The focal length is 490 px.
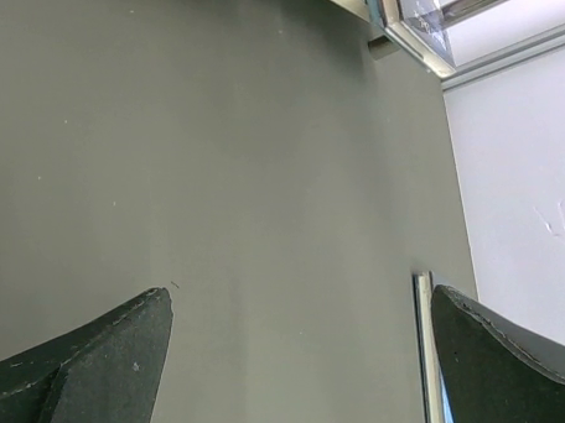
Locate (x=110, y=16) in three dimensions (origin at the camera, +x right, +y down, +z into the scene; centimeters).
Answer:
(-9.4, -10.7, 27.2)

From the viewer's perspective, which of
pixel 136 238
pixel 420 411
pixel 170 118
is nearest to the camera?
pixel 136 238

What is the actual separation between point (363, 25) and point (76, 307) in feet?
1.705

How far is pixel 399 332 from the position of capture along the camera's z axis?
477mm

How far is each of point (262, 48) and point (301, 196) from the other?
0.123 metres

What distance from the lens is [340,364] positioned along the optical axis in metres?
0.372

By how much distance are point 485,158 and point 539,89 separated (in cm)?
15.2

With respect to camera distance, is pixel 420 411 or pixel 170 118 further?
pixel 420 411

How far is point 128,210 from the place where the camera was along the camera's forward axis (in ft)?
0.811

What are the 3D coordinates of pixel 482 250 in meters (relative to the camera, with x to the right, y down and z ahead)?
(0.359, 0.070, 0.853)

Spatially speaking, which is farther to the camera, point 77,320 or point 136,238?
point 136,238

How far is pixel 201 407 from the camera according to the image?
0.823 ft

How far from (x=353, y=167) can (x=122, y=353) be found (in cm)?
39.6

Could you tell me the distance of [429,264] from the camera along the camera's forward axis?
597mm

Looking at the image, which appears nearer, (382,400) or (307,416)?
(307,416)

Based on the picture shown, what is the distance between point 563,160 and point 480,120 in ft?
0.562

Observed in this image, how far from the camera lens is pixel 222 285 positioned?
28.9cm

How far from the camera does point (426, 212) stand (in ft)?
2.087

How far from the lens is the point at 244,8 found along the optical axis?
0.390 meters

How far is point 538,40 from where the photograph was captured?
0.872 m

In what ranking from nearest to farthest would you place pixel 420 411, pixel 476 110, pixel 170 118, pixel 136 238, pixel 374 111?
pixel 136 238 < pixel 170 118 < pixel 420 411 < pixel 374 111 < pixel 476 110

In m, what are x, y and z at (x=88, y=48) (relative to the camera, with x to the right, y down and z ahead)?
(-0.099, -0.083, 0.253)

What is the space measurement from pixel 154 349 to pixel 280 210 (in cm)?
23.3
